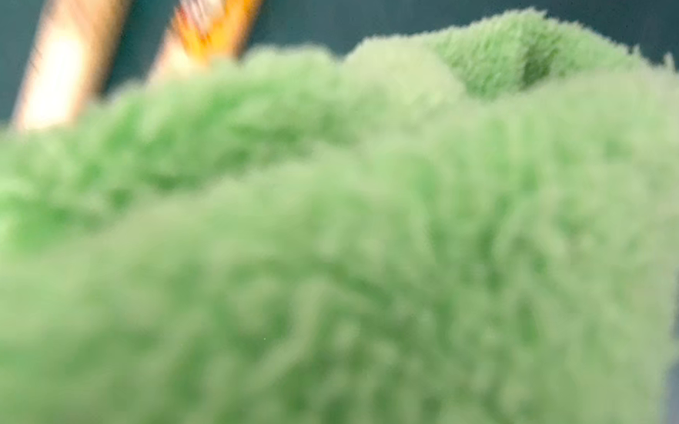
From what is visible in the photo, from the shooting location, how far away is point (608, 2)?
17.1cm

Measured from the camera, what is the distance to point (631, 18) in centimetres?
16.9

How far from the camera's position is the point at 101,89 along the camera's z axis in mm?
249

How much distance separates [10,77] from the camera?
0.889 feet

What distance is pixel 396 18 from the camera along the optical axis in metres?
0.20

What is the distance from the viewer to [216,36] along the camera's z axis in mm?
201
